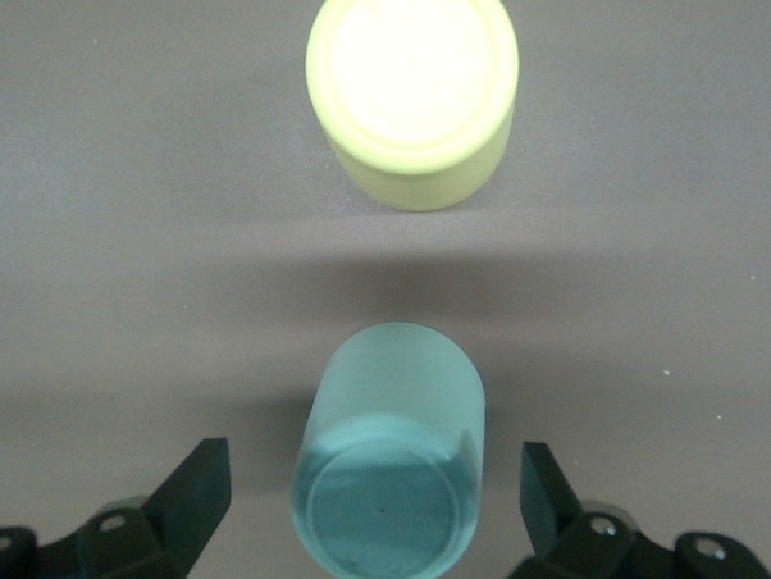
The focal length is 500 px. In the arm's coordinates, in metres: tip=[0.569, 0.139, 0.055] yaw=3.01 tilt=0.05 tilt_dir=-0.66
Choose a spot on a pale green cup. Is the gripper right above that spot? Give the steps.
Pale green cup: pixel (391, 463)
Where the gripper would land: (380, 454)
Offset right in the image ≈ 0.006 m
Offset up in the image ≈ 0.008 m
Image right, in the arm's axes = (cos(yaw), sin(yaw)) = (cos(3.01), sin(3.01)) = (-0.991, 0.131)
Image up, in the arm's axes = (-sin(yaw), cos(yaw)) = (-0.131, -0.991)
Move = offset right * image right + offset up * image up = 0.006 * (-0.991, 0.131) + 0.008 * (-0.131, -0.991) = (-0.007, -0.007) m
Target = tip + move = (0.569, 0.139) + (-0.007, -0.007) = (0.562, 0.132) m
Length of the move = sqrt((-0.007)^2 + (-0.007)^2) = 0.010 m
Lined up (within 0.02 m)? 0.010 < 0.02, so yes
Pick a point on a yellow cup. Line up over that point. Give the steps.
Yellow cup: pixel (413, 82)
Where the gripper would land: (380, 454)
Offset right in the image ≈ 0.012 m
Offset up in the image ≈ 0.112 m
Image right, in the arm's axes = (cos(yaw), sin(yaw)) = (cos(3.01), sin(3.01)) = (-0.991, 0.131)
Image up, in the arm's axes = (-sin(yaw), cos(yaw)) = (-0.131, -0.991)
Move = offset right * image right + offset up * image up = 0.012 * (-0.991, 0.131) + 0.112 * (-0.131, -0.991) = (-0.027, -0.109) m
Target = tip + move = (0.569, 0.139) + (-0.027, -0.109) = (0.542, 0.030) m
Length of the move = sqrt((-0.027)^2 + (-0.109)^2) = 0.112 m
Lined up already (within 0.02 m)? 0.112 >= 0.02, so no
